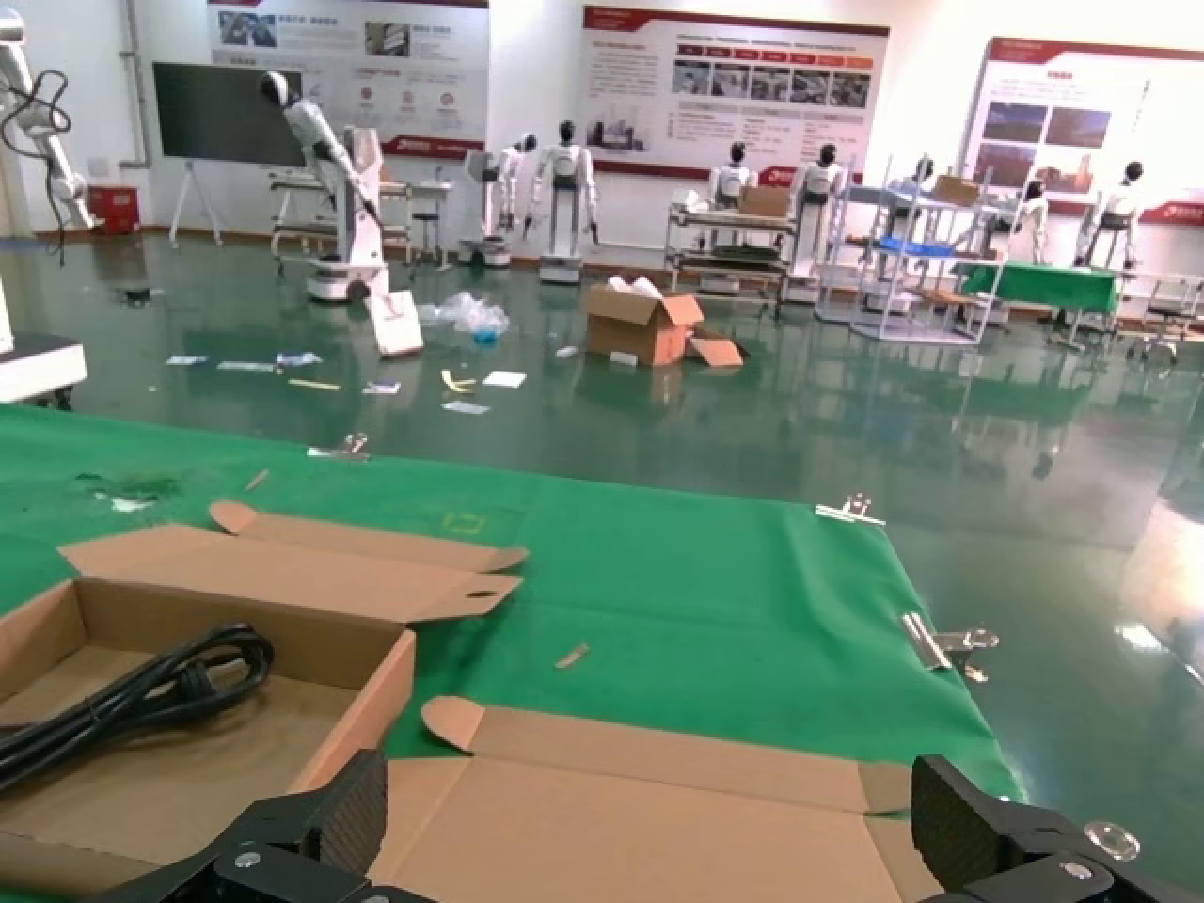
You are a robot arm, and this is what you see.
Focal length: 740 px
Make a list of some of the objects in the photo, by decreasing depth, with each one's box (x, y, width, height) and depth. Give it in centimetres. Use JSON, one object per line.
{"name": "red toolbox", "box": [88, 186, 53, 49], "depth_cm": 711.6}
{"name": "white humanoid robot", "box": [461, 134, 77, 135], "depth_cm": 701.4}
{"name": "wall poster board", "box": [209, 0, 280, 160], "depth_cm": 661.8}
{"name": "brown cardboard box", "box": [737, 186, 53, 32], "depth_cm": 657.5}
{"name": "metal frame rack", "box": [664, 203, 134, 115], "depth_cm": 656.1}
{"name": "wall poster board", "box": [578, 6, 310, 178], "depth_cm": 653.8}
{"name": "white humanoid robot", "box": [525, 120, 73, 164], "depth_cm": 649.6}
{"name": "metal frame rack", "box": [848, 171, 174, 175], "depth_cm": 621.7}
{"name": "white humanoid robot", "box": [1074, 162, 70, 107], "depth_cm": 603.5}
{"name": "wall poster board", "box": [963, 38, 241, 188], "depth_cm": 601.0}
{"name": "brown cardboard box", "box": [931, 175, 49, 32], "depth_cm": 579.6}
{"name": "white humanoid robot", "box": [260, 71, 163, 286], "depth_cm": 563.5}
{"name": "brown cardboard box", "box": [587, 286, 117, 81], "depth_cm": 433.9}
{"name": "white humanoid robot", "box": [0, 8, 96, 400], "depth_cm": 272.8}
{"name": "black cable", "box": [0, 70, 73, 197], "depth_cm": 271.0}
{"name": "metal binder clip", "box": [901, 613, 98, 70], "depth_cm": 58.5}
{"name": "brown cardboard box", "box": [0, 502, 525, 393], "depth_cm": 50.8}
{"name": "black cable", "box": [0, 625, 275, 169], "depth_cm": 43.7}
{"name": "brown cardboard box", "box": [372, 698, 569, 205], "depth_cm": 40.8}

